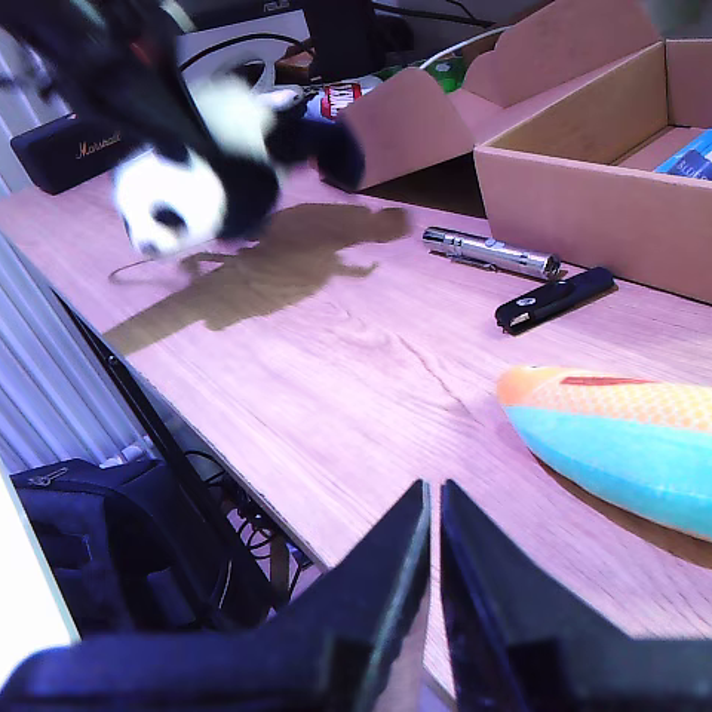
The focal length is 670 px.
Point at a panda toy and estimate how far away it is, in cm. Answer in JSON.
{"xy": [181, 199], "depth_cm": 41.4}
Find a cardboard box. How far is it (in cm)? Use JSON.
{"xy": [570, 111], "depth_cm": 48.1}
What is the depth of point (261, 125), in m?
0.45
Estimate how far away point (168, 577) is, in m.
1.05
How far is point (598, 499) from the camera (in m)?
0.28
